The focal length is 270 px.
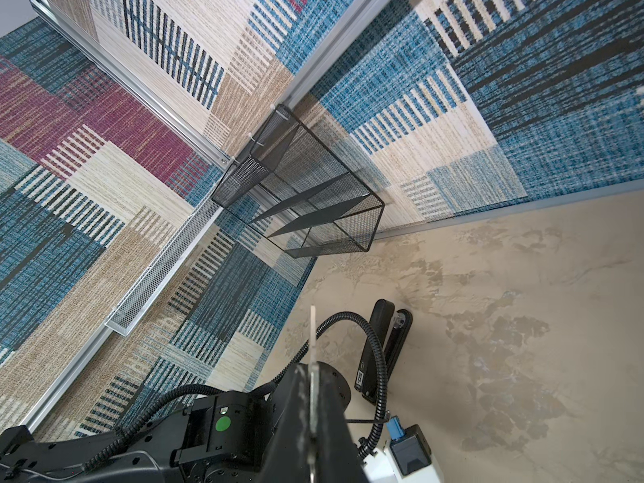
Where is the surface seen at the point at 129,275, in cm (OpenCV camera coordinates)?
(-49.6, 8.1, 68.2)

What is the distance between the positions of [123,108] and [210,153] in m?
0.240

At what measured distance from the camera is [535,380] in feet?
1.050

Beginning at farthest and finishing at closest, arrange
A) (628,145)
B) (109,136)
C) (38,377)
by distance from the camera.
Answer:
(109,136) → (38,377) → (628,145)

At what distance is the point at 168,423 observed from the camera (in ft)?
0.910

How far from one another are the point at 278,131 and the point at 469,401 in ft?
1.741

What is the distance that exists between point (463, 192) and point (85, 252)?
86.0 cm

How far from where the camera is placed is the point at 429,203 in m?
0.596

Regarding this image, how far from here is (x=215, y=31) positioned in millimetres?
487

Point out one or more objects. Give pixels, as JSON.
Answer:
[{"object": "thin pale strip", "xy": [312, 335]}]

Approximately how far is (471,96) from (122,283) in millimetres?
828

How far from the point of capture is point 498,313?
1.285ft

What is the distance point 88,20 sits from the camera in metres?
0.609

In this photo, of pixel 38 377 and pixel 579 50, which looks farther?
pixel 38 377

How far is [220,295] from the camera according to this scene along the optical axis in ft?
2.645

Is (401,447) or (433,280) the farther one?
(433,280)

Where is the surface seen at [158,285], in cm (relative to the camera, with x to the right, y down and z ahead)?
(-40.8, 10.2, 66.3)

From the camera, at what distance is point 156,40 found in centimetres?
56.3
